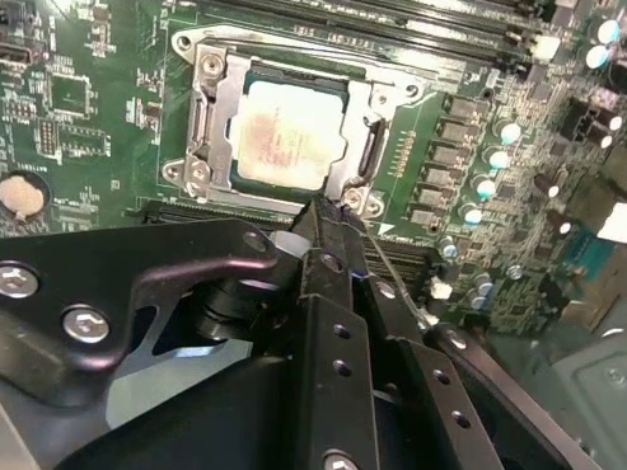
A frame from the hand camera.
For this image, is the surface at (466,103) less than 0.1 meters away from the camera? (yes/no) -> no
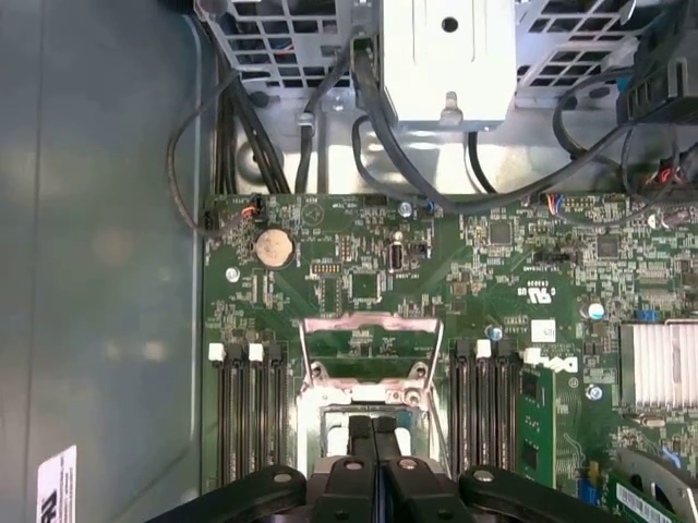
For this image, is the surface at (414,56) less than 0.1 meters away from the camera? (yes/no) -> no
